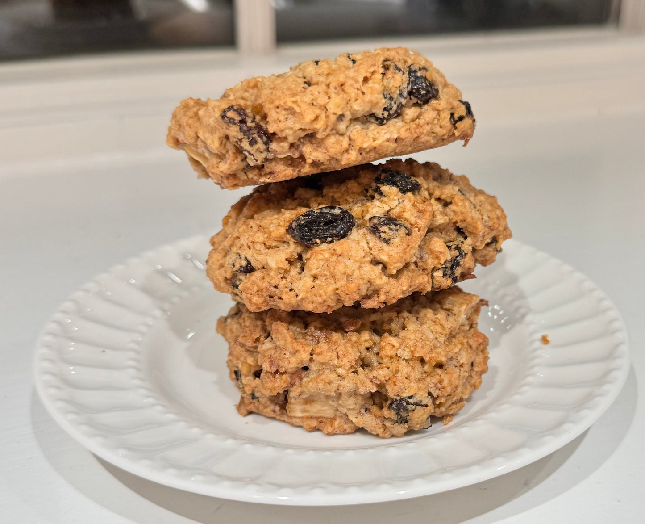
Query: Calculate the distance from the stack of cookies at (346, 241) to the white ceramic plate at (202, 439). Reply in plain English.
Result: About 0.064m.
Query: Measure the straight-line distance from the top cookie at (320, 119) to the raisin at (322, 226). Reply in plain English.
Result: About 0.030m, straight-line.
Query: Camera-to-raisin at (322, 226) range? Reply in plain English.
Result: Looks like 0.301m.
Query: What's the camera's distance to the top cookie at (320, 119)? Reply in plain English.
Result: About 0.285m.
